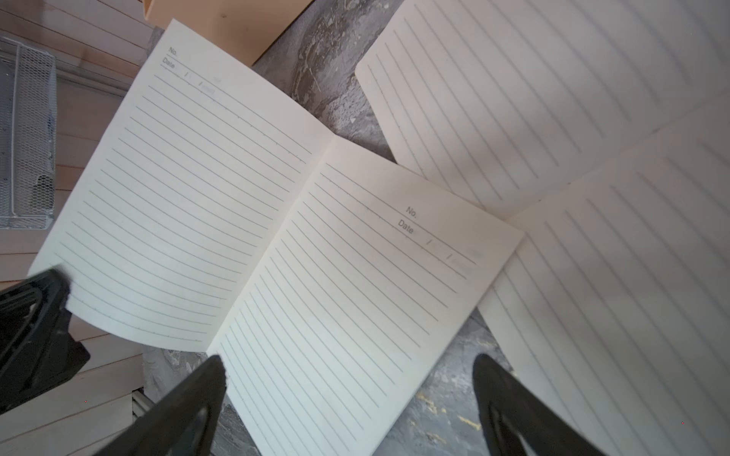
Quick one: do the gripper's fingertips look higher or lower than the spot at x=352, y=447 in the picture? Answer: higher
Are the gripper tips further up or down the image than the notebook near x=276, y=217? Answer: down
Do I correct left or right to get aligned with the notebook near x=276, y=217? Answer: left
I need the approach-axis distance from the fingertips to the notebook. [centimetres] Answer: approximately 13.6 centimeters
